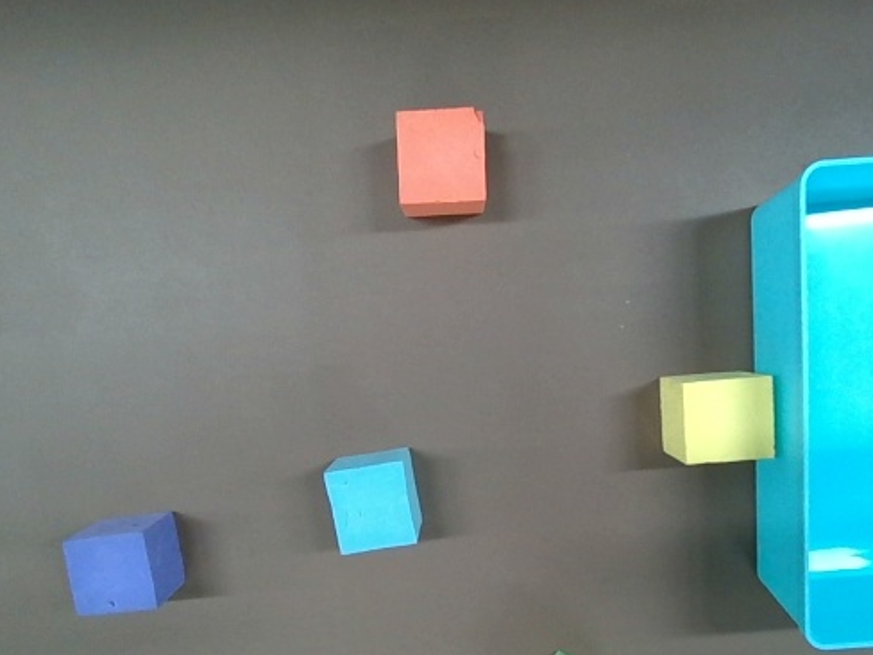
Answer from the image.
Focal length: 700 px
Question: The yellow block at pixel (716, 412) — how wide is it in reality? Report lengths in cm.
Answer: roughly 7.7 cm

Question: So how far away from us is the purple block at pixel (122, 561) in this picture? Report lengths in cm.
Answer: roughly 50.9 cm

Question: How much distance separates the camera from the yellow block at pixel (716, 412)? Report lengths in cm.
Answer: roughly 48.5 cm

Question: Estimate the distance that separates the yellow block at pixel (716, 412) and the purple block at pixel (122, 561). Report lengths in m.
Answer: roughly 0.444 m

